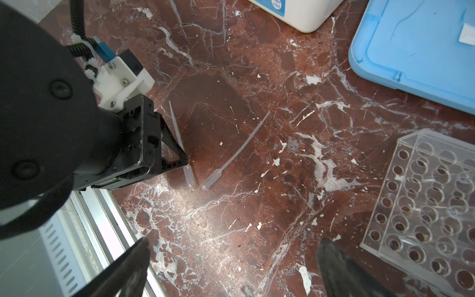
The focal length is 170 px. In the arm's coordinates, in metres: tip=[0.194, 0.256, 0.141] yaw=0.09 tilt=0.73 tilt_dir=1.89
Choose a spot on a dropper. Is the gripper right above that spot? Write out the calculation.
Dropper: at (216, 173)
Going straight down, the gripper lands at: (250, 215)
Error right in the image ≈ -0.045 m
Error up in the image ≈ 0.051 m
Image right, in the arm's axes = (cos(yaw), sin(yaw)) = (cos(0.09), sin(0.09)) = (0.996, 0.090)
Image up, in the arm's axes = (-sin(yaw), cos(yaw)) = (-0.090, 0.996)
Move = error right × image right + error up × image up = -0.045 × (0.996, 0.090) + 0.051 × (-0.090, 0.996) = (-0.049, 0.047) m
New position = tip + move = (0.194, 0.256) + (-0.049, 0.047) = (0.145, 0.303) m
Length of the move = √((-0.049)² + 0.047²) = 0.068 m
Lined up (within 0.02 m)? 0.068 ≥ 0.02, so no
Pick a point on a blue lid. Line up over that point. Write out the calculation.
Blue lid: at (408, 53)
Going straight down, the gripper lands at: (250, 215)
Error right in the image ≈ 0.215 m
Error up in the image ≈ 0.192 m
Image right, in the arm's axes = (cos(yaw), sin(yaw)) = (cos(0.09), sin(0.09)) = (0.996, 0.090)
Image up, in the arm's axes = (-sin(yaw), cos(yaw)) = (-0.090, 0.996)
Move = error right × image right + error up × image up = 0.215 × (0.996, 0.090) + 0.192 × (-0.090, 0.996) = (0.197, 0.211) m
New position = tip + move = (0.194, 0.256) + (0.197, 0.211) = (0.391, 0.467) m
Length of the move = √(0.197² + 0.211²) = 0.289 m
Lined up before moving (within 0.02 m)? 0.289 ≥ 0.02, so no
